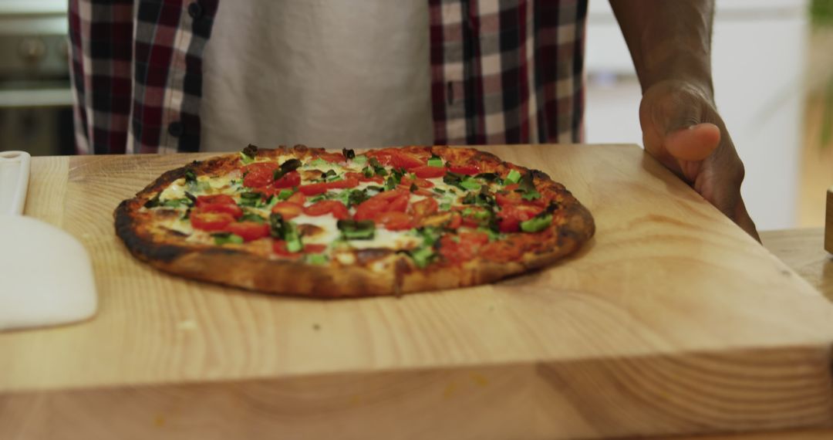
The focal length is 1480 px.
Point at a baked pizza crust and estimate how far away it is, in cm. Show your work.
Location: (337, 275)
Edges: (124, 242), (581, 246)
Apparent size = √((581 - 124)² + (246 - 242)²) = 457 px
Actual size ≈ 27.5 cm
Distance from the camera = focal length · actual size / apparent size = 1480 · 27.5 / 457 = 89.1 cm
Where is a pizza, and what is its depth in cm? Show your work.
Location: (351, 221)
Edges: (117, 221), (591, 218)
Apparent size = √((591 - 117)² + (221 - 218)²) = 474 px
Actual size ≈ 31.1 cm
Distance from the camera = focal length · actual size / apparent size = 1480 · 31.1 / 474 = 97.1 cm
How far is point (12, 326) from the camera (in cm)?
82.6
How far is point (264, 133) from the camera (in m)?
1.333
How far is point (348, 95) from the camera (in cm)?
132.3
